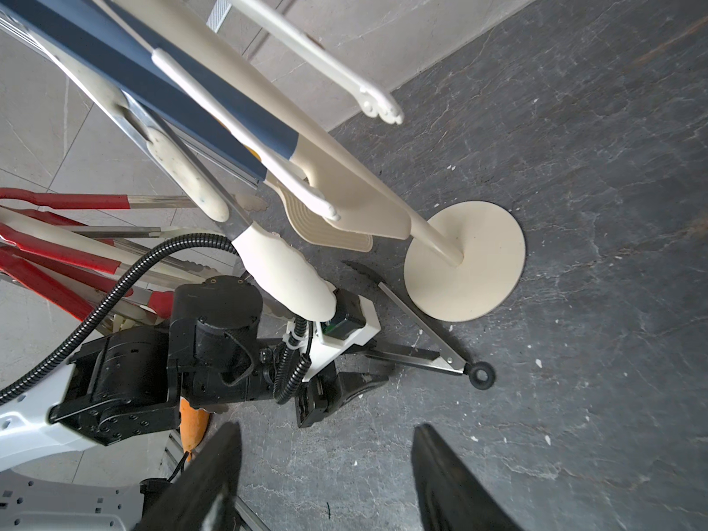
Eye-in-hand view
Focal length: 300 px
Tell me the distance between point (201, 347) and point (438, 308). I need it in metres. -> The distance is about 0.256 m.
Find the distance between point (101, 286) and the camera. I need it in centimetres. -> Approximately 29.2 cm.
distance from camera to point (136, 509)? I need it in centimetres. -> I'd estimate 40.7 cm.
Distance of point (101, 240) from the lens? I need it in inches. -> 12.0 in from the camera.
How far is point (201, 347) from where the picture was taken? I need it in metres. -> Estimated at 0.211 m.
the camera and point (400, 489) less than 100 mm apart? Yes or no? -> no
